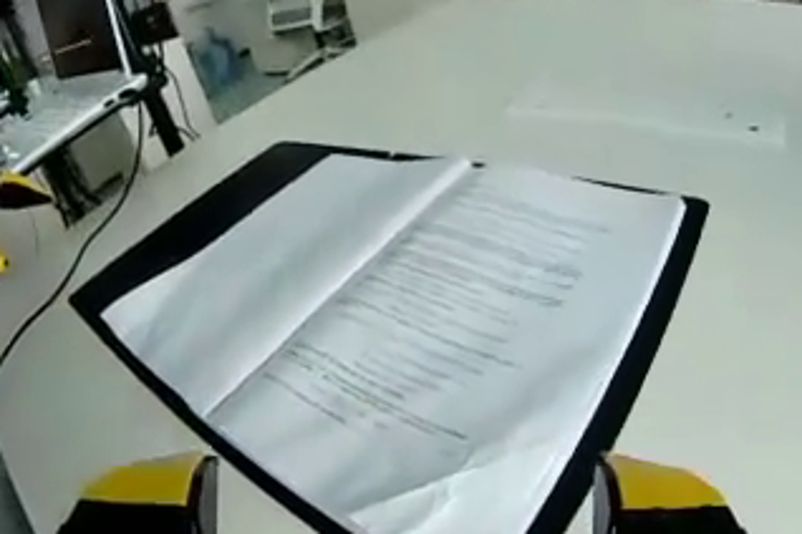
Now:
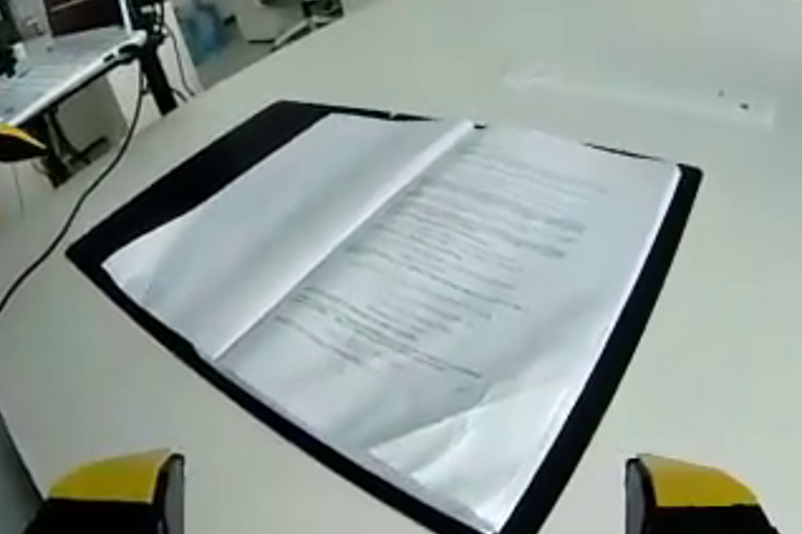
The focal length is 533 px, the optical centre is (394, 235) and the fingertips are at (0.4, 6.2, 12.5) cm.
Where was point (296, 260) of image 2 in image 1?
[287, 313]
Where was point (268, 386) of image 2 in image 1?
[256, 444]
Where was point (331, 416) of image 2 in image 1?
[317, 477]
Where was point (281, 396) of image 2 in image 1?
[268, 455]
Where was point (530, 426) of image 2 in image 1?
[517, 491]
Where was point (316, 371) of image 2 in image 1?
[303, 430]
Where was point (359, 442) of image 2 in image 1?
[344, 504]
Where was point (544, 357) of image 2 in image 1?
[536, 415]
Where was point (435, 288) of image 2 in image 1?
[424, 343]
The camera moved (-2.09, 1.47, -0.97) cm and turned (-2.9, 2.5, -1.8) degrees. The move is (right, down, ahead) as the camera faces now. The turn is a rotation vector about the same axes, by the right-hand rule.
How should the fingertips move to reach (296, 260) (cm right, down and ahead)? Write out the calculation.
Match in image 1: (287, 313)
Lens distortion: small
Corrected for the turn = (287, 313) rotated by (2.9, -2.5, 1.8) degrees = (261, 282)
Parallax in x = 261 - 296 = -35 px
Pixels from centre = 261 - 394 = -133 px
Depth = (focal length × move right - pixels from centre × move ahead) / parallax = (533 × (-2.09) - (-133) × (-0.97)) / (-35) = (-1113.97 - 129.01) / (-35) = -1242.98 / (-35) = 35.5 cm
Right of the camera = (x - centre x) × depth / focal length = (296 - 394) × 35.5 / 533 = -6.5 cm
Down from the camera = (y - centre y) × depth / focal length = (260 - 235) × 35.5 / 533 = 1.7 cm
From the fingertips = (right, down, depth) - fingertips = (-6.5, 1.7, 35.5) - (0.4, 6.2, 12.5) = (-6.9, -4.5, 23.0) cm
Between the fingers? no
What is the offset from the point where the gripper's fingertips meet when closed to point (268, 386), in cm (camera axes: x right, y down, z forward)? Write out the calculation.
Match in image 1: (256, 444)
Lens distortion: too large to triangulate
Depth ≈ 27.2 cm
Right of the camera ≈ -6.7 cm
Down from the camera ≈ 8.1 cm
From the fingertips = (right, down, depth) - fingertips = (-6.7, 8.1, 27.2) - (0.4, 6.2, 12.5) = (-7.1, 1.9, 14.7) cm
Between the fingers? no
